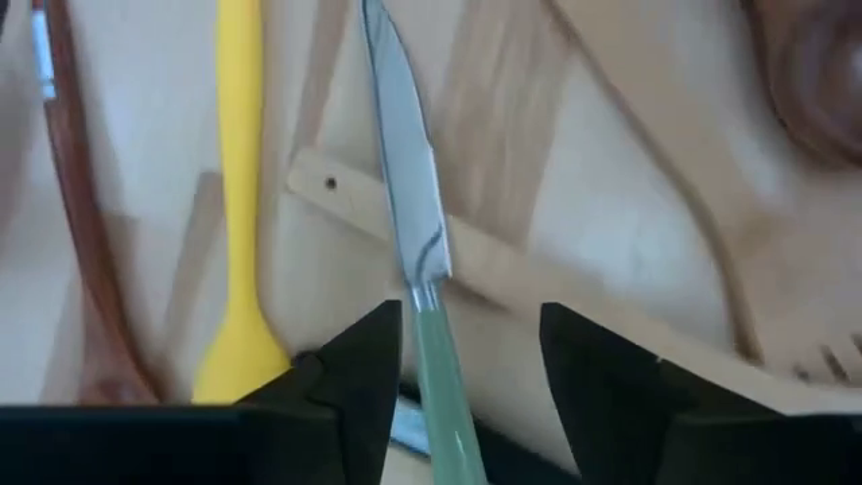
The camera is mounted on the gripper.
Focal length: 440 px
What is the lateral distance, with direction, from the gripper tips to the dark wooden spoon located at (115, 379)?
That's 13.6cm to the left.
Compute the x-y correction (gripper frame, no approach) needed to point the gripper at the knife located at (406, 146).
To line the gripper up with the knife located at (406, 146) in its own frame, it should move 2.1cm to the left and 3.2cm up.
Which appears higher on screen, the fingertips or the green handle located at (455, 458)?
In the picture, the fingertips appear higher than the green handle located at (455, 458).
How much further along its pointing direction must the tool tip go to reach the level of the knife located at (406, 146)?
Roughly 7.7cm.
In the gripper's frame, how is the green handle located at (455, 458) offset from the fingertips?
It's 0.3cm to the left, 6.4cm down and 1.7cm forward in the gripper's frame.
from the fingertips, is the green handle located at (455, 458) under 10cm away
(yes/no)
Yes
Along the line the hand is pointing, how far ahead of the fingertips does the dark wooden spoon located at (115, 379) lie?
About 4.6cm, forward only.
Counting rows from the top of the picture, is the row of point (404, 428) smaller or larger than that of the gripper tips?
The row number is larger for point (404, 428).
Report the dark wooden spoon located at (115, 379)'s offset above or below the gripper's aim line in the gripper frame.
Move 5.4cm down.
